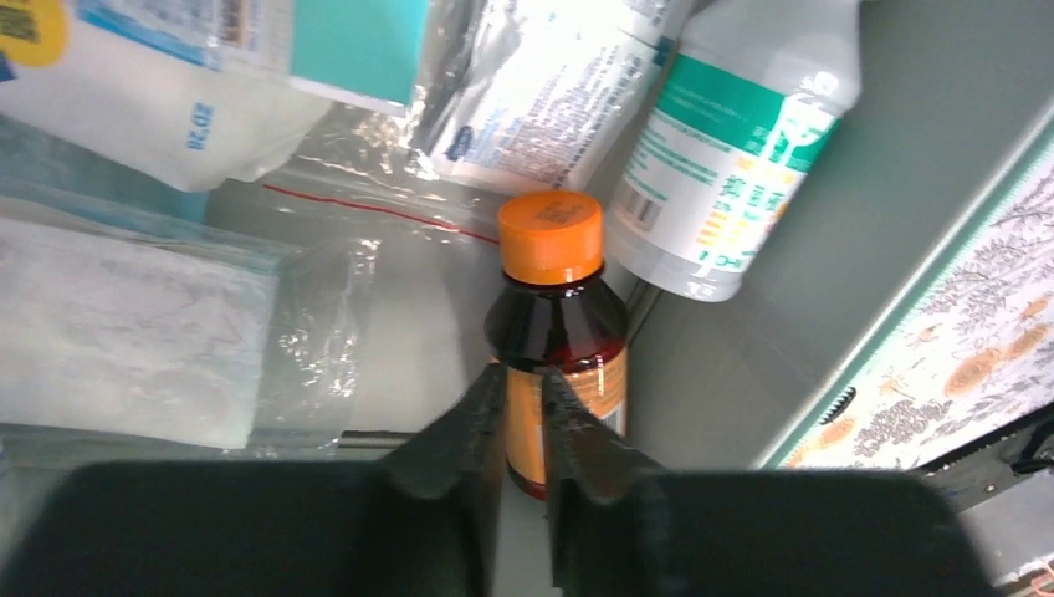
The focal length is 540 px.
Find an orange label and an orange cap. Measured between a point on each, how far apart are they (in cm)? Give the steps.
Orange label: at (598, 384), depth ~ 15.1 cm
Orange cap: at (551, 229), depth ~ 13.2 cm
Offset in the image plane ~ 4.3 cm
Depth offset = 15.1 - 13.2 = 1.9 cm
Distance = sqrt(offset in the image plane**2 + depth offset**2) = sqrt(4.3**2 + 1.9**2) = 4.7 cm
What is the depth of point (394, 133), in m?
0.123
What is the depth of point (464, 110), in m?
0.127
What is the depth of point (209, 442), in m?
0.149
